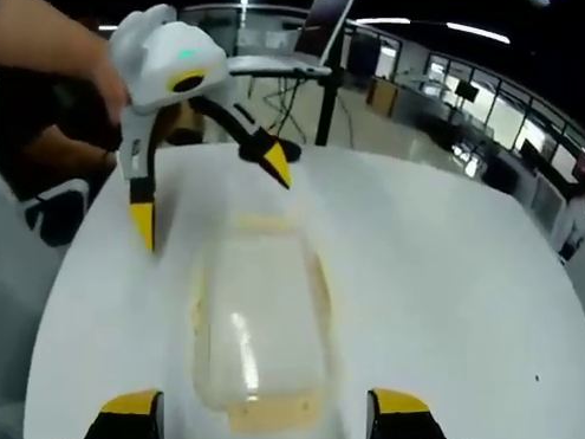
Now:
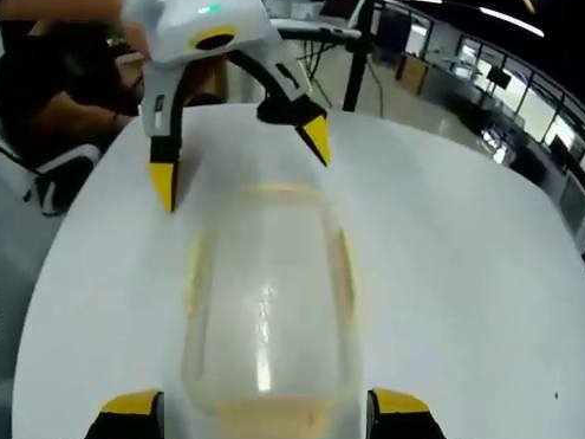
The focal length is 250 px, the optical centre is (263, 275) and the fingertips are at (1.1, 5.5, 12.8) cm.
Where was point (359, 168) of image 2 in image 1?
[331, 197]
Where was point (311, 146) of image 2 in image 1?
[275, 175]
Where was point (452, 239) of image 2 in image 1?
[420, 254]
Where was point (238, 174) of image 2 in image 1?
[218, 211]
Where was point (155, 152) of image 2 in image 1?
[134, 193]
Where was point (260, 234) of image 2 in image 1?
[247, 263]
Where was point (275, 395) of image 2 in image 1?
[271, 389]
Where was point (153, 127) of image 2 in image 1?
[130, 170]
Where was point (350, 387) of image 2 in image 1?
[336, 379]
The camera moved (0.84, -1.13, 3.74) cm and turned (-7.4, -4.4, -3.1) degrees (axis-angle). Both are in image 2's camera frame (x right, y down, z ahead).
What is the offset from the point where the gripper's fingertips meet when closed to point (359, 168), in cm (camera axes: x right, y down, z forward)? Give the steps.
Match in image 1: (331, 197)
Lens distortion: too large to triangulate
Depth by eye ≈ 25.9 cm
Right of the camera ≈ 11.3 cm
Down from the camera ≈ -12.5 cm
Offset = (right, down, depth) - fingertips = (11.3, -12.5, 25.9) - (1.1, 5.5, 12.8) = (10.2, -18.0, 13.1) cm
Is that point where the fingertips would close? no
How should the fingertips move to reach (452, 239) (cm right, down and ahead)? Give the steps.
Match in image 1: (420, 254)
Lens distortion: too large to triangulate
Depth by eye ≈ 21.3 cm
Right of the camera ≈ 20.5 cm
Down from the camera ≈ -3.9 cm
Offset = (right, down, depth) - fingertips = (20.5, -3.9, 21.3) - (1.1, 5.5, 12.8) = (19.4, -9.4, 8.5) cm
Is that point where the fingertips would close? no
